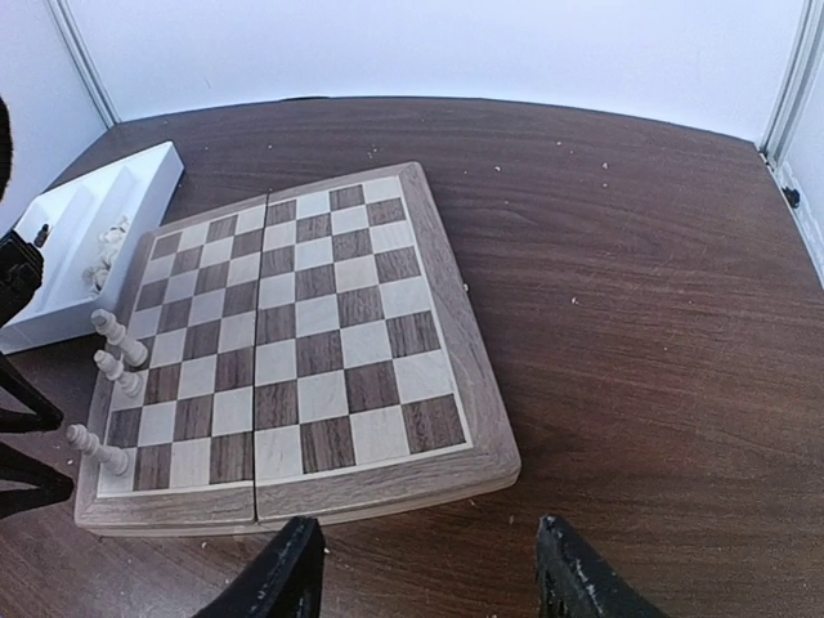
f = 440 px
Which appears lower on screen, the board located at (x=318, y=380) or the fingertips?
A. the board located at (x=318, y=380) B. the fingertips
B.
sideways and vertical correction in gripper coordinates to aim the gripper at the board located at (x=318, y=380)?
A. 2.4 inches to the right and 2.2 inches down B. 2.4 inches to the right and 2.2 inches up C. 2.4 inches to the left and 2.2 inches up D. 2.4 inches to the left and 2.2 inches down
D.
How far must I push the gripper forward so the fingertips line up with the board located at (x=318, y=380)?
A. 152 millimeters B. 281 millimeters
A.
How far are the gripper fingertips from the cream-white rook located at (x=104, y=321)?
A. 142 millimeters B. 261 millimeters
B.
